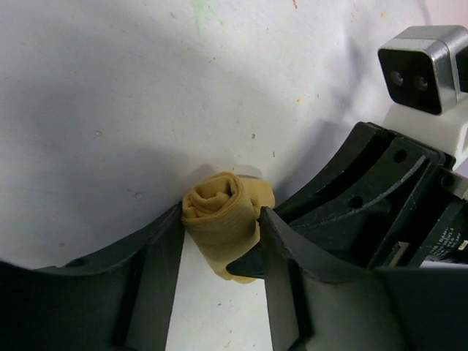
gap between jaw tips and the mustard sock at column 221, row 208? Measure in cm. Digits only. 0.9
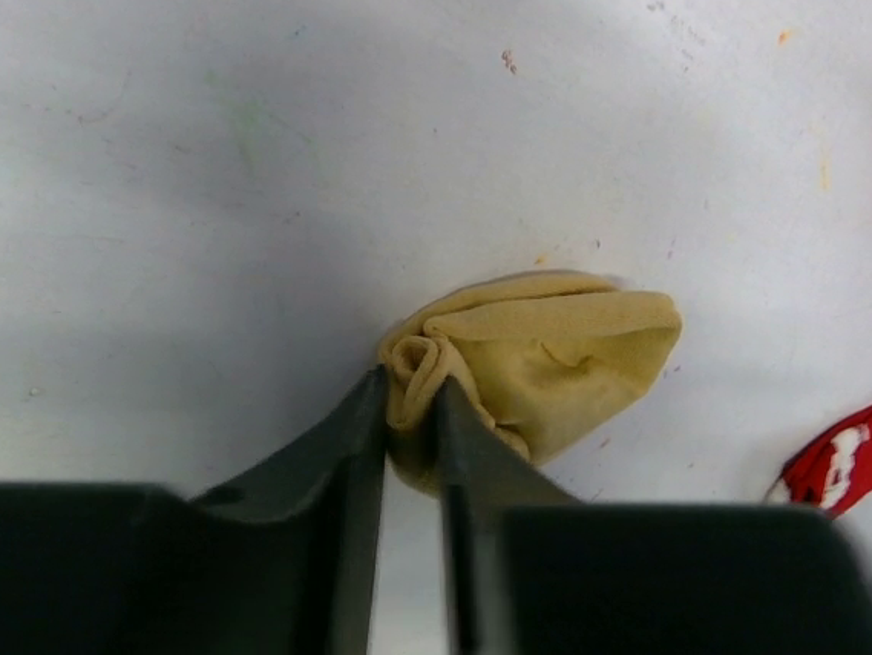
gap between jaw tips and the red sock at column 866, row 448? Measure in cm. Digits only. 34.9
